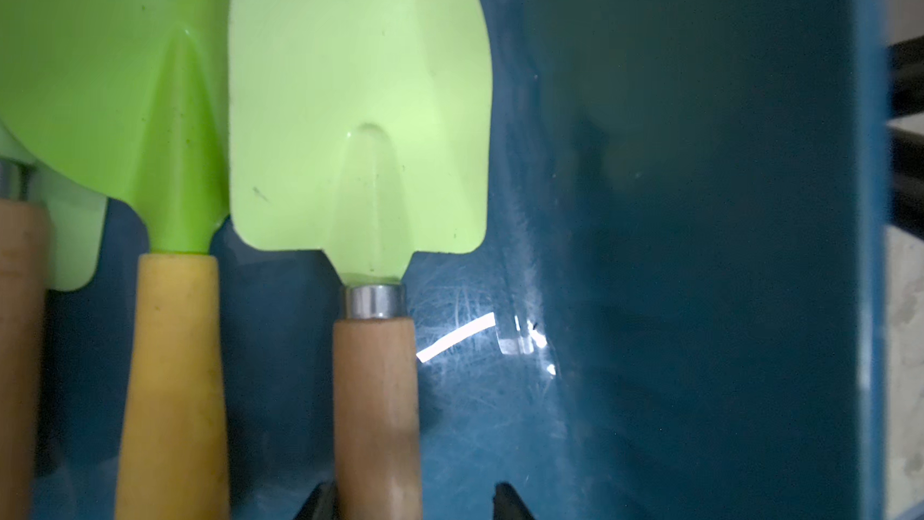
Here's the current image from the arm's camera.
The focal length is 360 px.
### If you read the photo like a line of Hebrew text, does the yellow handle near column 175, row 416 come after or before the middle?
after

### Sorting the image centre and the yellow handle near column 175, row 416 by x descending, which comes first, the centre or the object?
the centre

